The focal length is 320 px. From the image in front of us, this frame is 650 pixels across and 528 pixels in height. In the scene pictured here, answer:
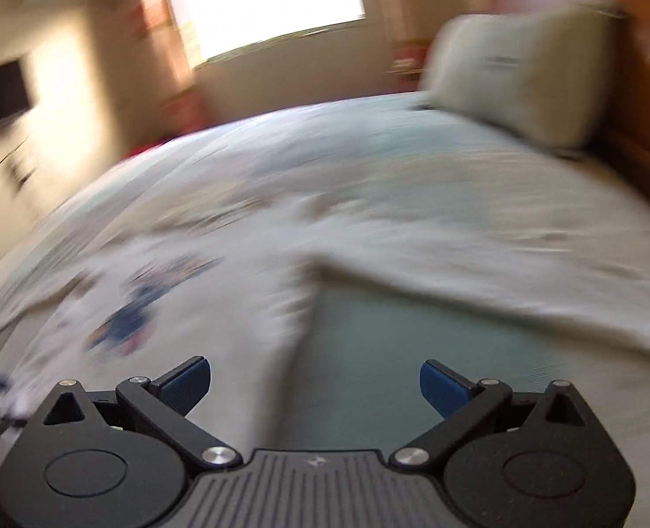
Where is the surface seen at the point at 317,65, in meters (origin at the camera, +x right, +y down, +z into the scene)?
(-0.050, -1.532, 2.177)

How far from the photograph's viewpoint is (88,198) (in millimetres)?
1037

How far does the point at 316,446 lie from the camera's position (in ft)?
0.583

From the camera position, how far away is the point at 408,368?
8.28 inches

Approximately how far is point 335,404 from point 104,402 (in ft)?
0.513

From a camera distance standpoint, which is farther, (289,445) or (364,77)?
(364,77)

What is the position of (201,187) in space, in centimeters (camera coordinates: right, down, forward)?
(-26.2, -16.6, 65.0)

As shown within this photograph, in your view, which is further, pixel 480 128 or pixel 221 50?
pixel 221 50

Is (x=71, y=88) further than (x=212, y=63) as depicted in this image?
No

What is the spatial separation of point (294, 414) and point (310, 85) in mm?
2564

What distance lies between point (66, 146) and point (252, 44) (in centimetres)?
163.9

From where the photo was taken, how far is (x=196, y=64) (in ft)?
7.367

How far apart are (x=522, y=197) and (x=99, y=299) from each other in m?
0.589

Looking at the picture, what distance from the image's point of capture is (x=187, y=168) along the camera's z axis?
33.82 inches

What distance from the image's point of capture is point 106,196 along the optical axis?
3.019 ft

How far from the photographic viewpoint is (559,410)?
68 millimetres

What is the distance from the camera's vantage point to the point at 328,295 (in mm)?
289

